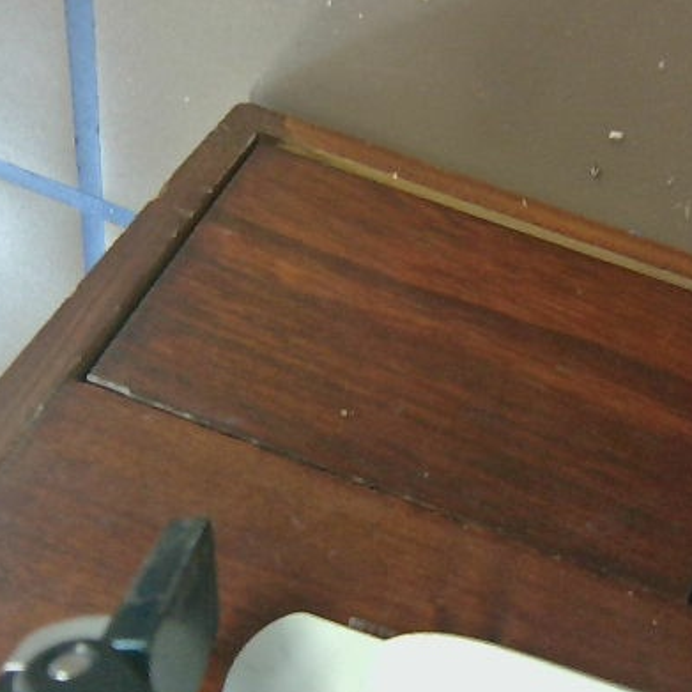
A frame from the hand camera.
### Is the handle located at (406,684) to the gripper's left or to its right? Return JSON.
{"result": "left"}

